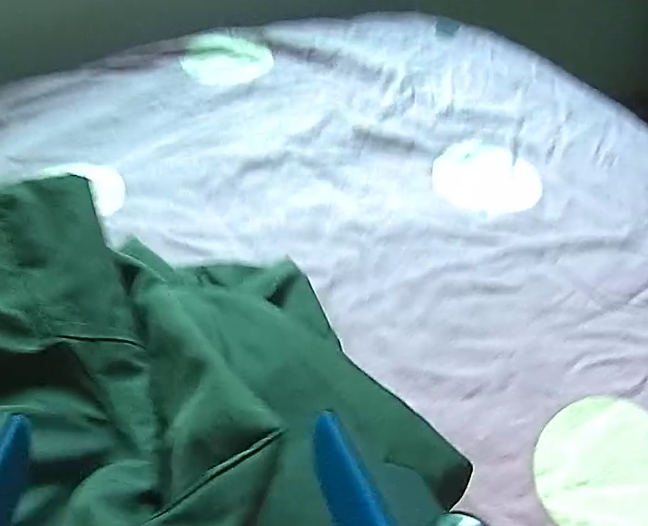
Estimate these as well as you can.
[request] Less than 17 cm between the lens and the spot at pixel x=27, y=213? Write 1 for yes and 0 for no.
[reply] 0
